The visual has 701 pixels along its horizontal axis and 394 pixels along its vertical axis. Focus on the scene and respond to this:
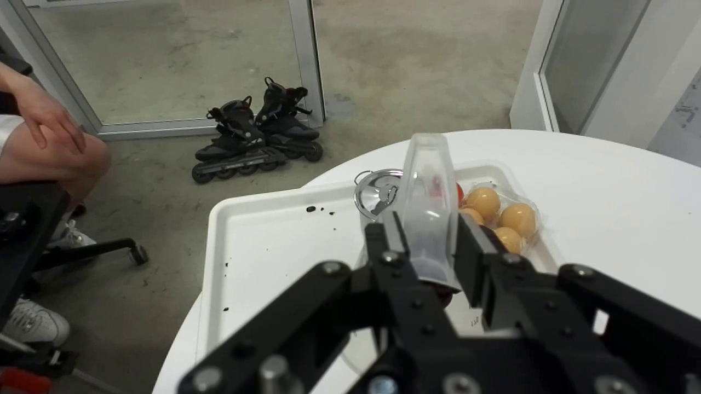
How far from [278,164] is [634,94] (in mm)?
1333

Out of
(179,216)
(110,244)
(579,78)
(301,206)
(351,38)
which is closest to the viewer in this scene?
(301,206)

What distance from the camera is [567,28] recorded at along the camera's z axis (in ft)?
4.07

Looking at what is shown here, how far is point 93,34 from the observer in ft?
7.62

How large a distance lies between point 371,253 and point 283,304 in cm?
4.2

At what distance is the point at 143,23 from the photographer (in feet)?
7.64

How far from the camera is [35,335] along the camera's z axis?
1100 mm

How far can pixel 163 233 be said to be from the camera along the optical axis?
1.59 m

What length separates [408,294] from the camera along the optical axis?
4.03 inches

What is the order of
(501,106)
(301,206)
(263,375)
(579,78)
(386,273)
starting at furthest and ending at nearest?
(501,106), (579,78), (301,206), (386,273), (263,375)

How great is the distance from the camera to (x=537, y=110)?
1.30m

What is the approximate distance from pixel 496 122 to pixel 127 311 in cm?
169.8

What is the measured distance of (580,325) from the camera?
0.09 metres

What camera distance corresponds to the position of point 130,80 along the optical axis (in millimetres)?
2203

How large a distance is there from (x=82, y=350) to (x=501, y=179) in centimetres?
136.5

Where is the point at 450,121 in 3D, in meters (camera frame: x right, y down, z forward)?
(0.482, -0.358, 1.915)

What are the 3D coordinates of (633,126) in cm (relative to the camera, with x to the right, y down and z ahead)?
(55.0, -13.6, 78.0)

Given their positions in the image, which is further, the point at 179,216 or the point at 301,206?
the point at 179,216

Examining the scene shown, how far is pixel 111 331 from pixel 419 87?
1.73 meters

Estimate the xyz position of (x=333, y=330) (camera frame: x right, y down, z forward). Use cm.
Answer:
(-0.5, 3.9, 11.7)

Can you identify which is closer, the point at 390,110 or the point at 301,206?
the point at 301,206

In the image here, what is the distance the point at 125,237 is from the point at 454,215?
1.70 meters
